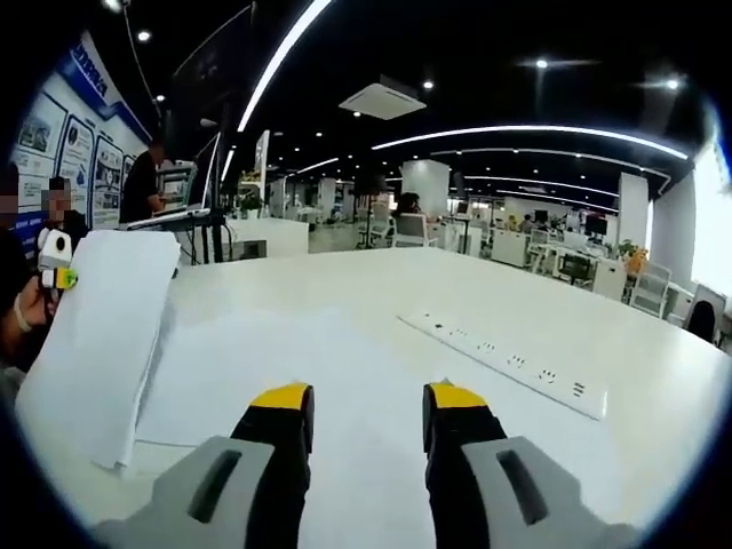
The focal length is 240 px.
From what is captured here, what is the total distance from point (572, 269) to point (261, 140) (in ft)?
16.332

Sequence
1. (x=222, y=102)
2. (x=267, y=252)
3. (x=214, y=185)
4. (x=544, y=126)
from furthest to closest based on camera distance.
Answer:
(x=544, y=126), (x=267, y=252), (x=214, y=185), (x=222, y=102)

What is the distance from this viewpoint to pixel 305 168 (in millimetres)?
4546

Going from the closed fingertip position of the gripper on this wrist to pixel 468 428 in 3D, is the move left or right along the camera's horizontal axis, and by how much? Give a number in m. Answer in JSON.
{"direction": "right", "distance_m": 0.025}

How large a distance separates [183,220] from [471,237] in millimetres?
3975

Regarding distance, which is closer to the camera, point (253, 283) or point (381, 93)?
point (253, 283)

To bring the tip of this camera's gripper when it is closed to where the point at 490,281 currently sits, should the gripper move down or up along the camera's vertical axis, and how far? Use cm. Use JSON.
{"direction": "up", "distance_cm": 4.5}

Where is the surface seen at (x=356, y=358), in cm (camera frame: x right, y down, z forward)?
(-1.1, 8.0, 22.9)

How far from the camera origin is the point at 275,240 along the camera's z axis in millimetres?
1946

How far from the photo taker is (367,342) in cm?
26.1

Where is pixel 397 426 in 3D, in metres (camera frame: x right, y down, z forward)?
(0.021, 0.106, 0.148)

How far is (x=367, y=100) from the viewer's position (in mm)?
2630

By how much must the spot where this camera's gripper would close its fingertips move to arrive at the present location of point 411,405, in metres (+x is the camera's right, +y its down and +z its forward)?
(0.023, 0.045, 0.041)

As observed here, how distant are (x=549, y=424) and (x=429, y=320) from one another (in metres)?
0.212

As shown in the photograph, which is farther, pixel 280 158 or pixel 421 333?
pixel 280 158

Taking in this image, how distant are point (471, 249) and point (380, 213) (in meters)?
1.678

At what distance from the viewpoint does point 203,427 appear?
11.6 centimetres

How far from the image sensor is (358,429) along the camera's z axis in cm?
14.4

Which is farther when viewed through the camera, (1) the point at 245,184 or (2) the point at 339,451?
(1) the point at 245,184

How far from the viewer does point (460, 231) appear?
3432 millimetres

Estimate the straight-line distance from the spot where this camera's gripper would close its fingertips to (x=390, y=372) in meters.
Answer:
0.090

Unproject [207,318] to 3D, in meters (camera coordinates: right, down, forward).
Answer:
(-0.218, 0.056, 0.272)

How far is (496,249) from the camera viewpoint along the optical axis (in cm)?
465.4

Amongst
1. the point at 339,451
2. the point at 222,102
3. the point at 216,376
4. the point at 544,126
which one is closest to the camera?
the point at 339,451

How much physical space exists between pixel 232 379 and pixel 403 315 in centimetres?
23.4

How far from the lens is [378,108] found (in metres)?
2.863

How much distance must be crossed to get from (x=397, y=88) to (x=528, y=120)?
2.158 metres
